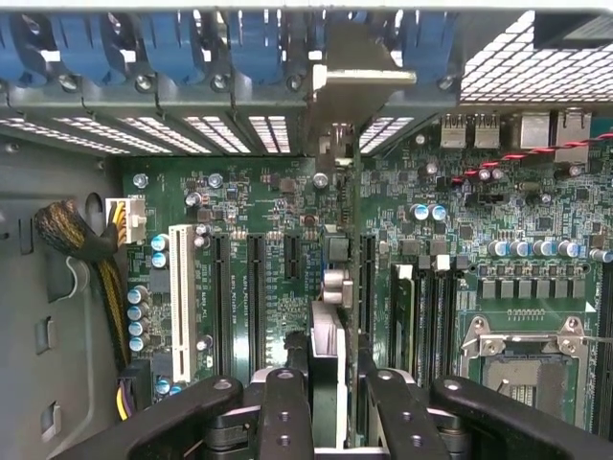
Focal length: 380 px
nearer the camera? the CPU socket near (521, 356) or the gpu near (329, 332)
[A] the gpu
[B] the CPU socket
A
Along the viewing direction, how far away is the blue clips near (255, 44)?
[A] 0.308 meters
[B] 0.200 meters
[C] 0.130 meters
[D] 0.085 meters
D
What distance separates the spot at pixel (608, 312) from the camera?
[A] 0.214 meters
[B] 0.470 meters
A
